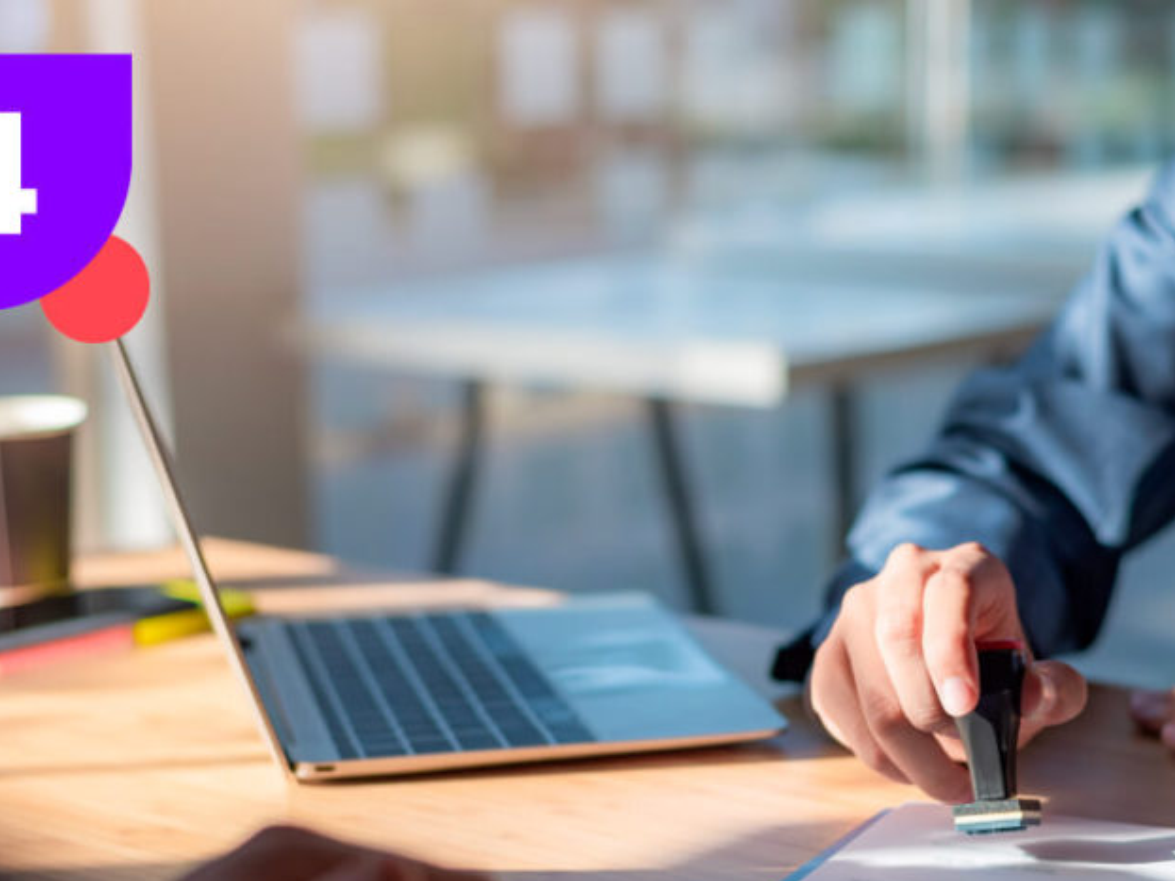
> Pick the farther one: the smartphone near x=12, y=625 or the silver laptop lid near x=195, y=548.
The smartphone.
> For the log: distance between the smartphone near x=12, y=625 and the laptop keyboard near x=429, y=687?
0.24 meters.
> Guess how far the laptop keyboard is from the lens.
1.20 meters.
